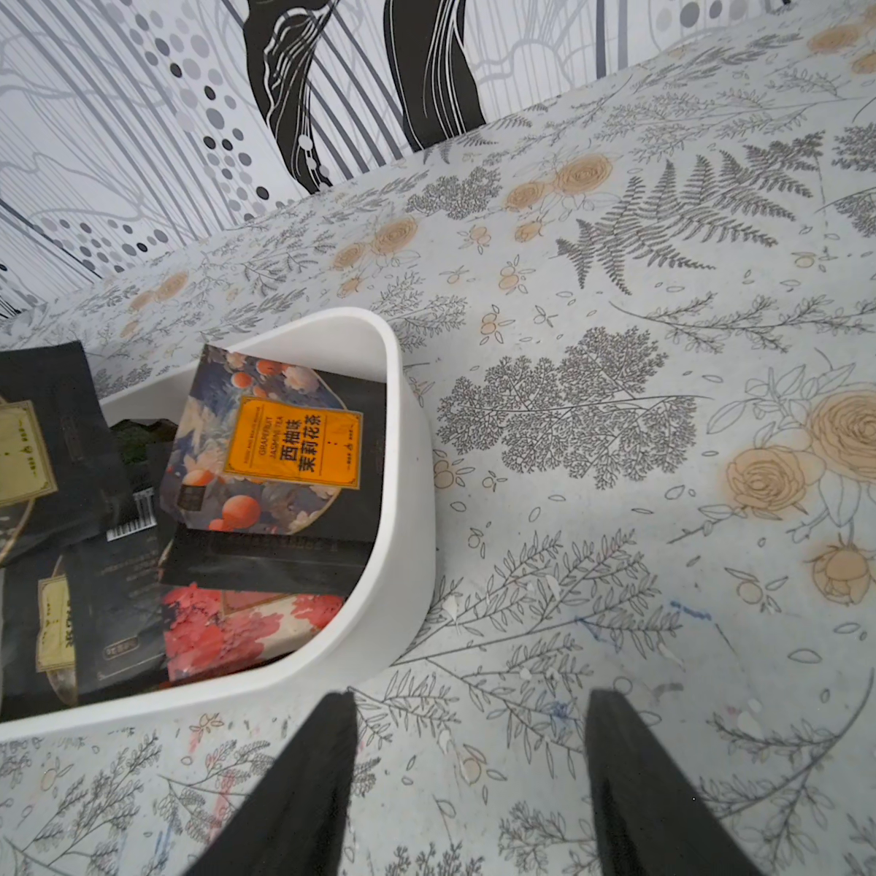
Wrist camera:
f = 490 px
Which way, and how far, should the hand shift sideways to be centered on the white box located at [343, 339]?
Left 0.066 m
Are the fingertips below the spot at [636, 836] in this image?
No
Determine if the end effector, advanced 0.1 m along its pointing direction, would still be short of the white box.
Yes
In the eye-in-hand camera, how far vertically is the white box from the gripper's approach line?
Up 0.019 m
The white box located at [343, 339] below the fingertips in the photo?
No
